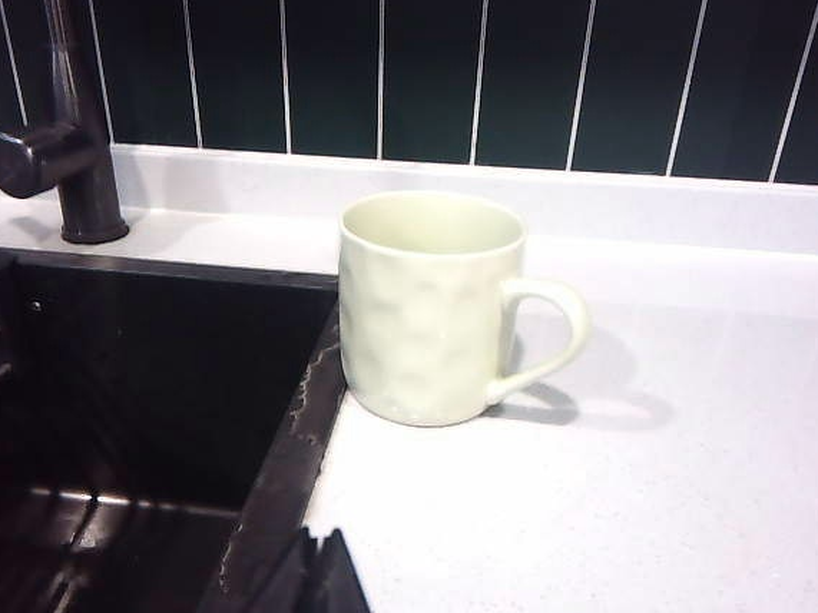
Could a parallel gripper set to 0.07 m close around the mug? (yes/no) no
I want to know how far the mug located at (x=433, y=311) is from the worktop located at (x=666, y=491). [metres] 0.125 m
Tell me: the worktop or the sink, which is nearer the camera? the worktop
What's the depth to the mug (metres)? 0.277 m
